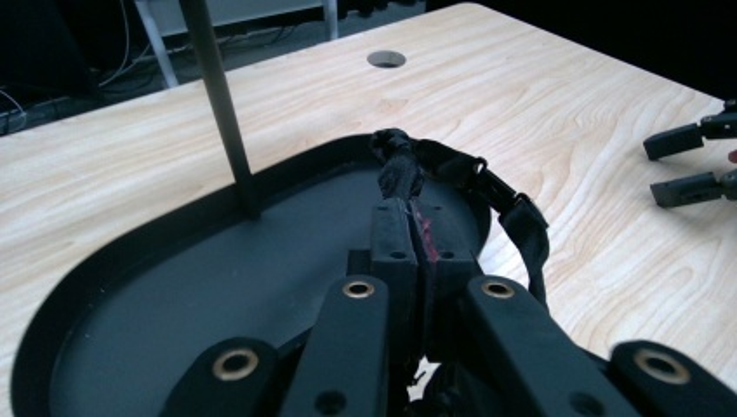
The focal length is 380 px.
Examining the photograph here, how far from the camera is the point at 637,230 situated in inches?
11.59

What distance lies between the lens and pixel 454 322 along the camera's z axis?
8.0cm

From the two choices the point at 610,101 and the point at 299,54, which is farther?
the point at 299,54

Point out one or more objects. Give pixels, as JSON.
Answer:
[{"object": "black strap", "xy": [511, 216]}]

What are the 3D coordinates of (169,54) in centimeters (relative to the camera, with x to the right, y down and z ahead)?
(-93.3, -72.2, 175.4)

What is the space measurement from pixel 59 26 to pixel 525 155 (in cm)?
130.9

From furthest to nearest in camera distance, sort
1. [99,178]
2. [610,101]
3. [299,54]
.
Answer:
1. [299,54]
2. [610,101]
3. [99,178]

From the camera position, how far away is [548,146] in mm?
365

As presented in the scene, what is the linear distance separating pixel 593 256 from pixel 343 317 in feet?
0.893

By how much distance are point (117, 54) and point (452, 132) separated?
169.0 centimetres

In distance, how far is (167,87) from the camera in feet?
5.016

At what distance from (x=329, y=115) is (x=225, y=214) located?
16.3 centimetres

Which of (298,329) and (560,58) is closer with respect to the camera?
(298,329)

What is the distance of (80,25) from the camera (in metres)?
1.386

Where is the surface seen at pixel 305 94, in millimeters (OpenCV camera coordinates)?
(-71, -126, 417)

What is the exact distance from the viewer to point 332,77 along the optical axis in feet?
1.457

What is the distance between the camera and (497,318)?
0.063m

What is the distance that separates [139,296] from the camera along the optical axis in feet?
0.796
